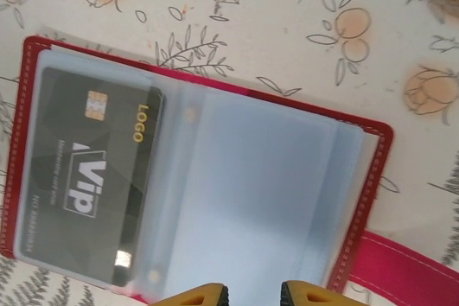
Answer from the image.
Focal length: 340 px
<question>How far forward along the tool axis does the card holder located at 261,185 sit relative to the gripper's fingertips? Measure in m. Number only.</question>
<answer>0.056</answer>
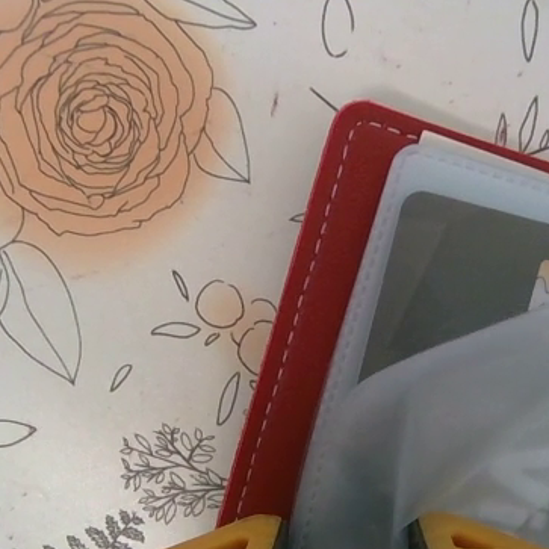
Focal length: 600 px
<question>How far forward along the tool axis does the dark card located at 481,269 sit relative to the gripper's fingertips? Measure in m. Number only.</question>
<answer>0.021</answer>
